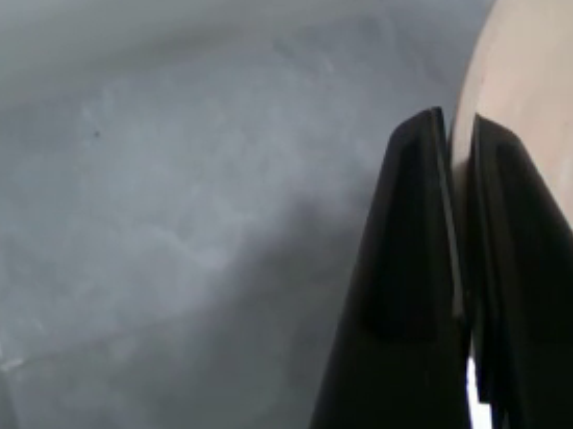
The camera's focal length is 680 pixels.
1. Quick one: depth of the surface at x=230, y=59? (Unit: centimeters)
From the lens, the surface at x=230, y=59 is about 69.5 centimeters away.
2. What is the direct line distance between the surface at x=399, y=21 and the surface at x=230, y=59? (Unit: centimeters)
distance from the surface at x=399, y=21 to the surface at x=230, y=59 is roughly 17.6 centimeters
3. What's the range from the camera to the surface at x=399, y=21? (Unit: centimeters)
In camera coordinates, the surface at x=399, y=21 has a depth of 68.2 centimeters.
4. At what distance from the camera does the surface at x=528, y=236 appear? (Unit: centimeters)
The range from the camera to the surface at x=528, y=236 is 8.5 centimeters.
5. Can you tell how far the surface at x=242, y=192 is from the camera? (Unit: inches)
The surface at x=242, y=192 has a depth from the camera of 27.4 inches.
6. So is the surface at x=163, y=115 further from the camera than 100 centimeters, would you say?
no
